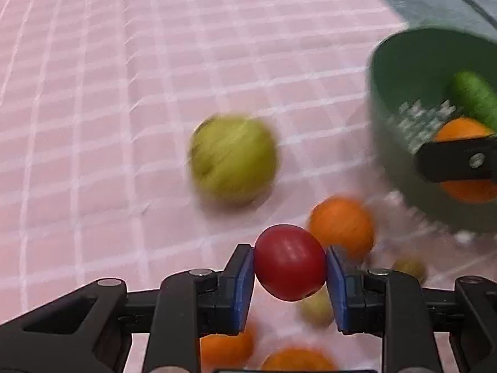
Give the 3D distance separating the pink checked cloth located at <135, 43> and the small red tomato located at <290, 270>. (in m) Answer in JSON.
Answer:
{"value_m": 0.375}
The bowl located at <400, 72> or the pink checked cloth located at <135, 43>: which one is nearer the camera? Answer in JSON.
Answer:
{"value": "bowl"}
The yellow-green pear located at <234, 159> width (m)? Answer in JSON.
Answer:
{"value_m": 0.062}
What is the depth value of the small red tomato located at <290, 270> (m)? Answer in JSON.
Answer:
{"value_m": 0.138}
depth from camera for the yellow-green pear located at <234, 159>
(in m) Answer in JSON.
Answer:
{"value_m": 0.268}
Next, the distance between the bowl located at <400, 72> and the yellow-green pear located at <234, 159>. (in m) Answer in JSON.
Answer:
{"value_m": 0.176}
